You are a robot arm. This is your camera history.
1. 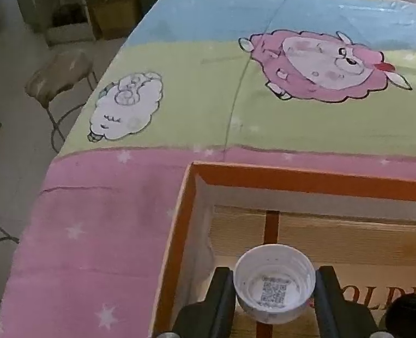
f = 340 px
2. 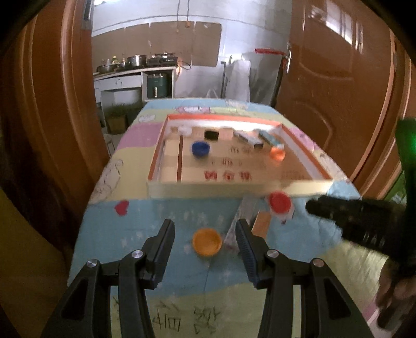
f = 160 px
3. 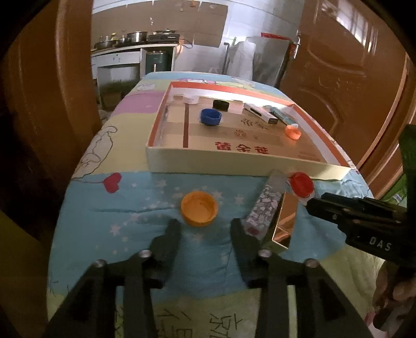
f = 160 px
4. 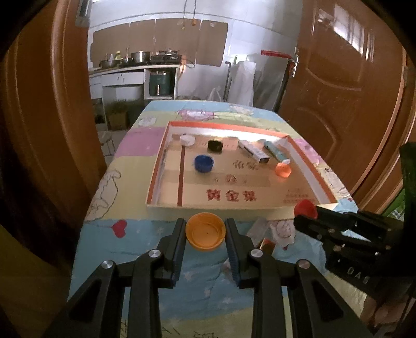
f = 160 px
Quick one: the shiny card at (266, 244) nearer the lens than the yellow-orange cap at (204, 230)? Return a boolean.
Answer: False
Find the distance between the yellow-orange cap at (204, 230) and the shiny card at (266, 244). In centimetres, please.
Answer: 9.4 cm
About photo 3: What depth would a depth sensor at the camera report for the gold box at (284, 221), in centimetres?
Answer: 12.5 cm
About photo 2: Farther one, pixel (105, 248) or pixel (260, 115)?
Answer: Pixel (260, 115)
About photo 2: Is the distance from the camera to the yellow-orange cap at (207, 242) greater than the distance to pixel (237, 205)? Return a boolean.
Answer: False
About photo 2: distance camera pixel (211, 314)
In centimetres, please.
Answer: 10.8 cm
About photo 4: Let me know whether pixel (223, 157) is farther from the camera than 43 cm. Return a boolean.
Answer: False
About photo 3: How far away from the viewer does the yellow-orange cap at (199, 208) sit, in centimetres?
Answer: 13.2 cm
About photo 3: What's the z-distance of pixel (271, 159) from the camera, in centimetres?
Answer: 15.6 cm
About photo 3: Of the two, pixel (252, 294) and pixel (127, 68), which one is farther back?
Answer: Pixel (127, 68)
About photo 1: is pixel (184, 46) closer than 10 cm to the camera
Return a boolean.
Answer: False
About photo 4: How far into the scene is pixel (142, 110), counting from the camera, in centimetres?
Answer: 158.1 cm
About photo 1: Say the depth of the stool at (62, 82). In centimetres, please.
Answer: 95.0 cm
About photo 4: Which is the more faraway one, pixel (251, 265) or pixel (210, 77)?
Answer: Pixel (210, 77)
